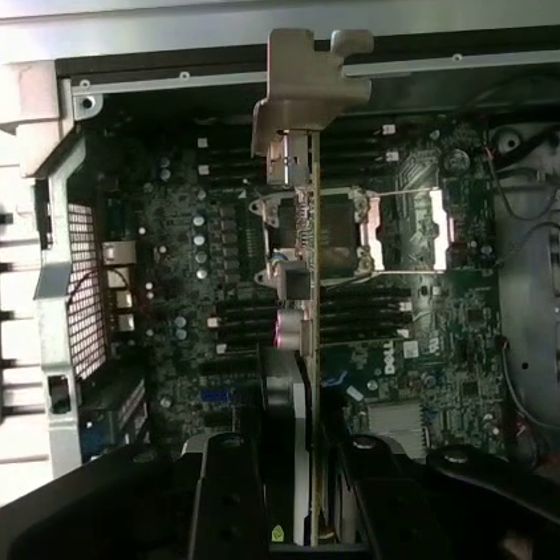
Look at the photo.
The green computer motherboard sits 0.416 m from the camera.
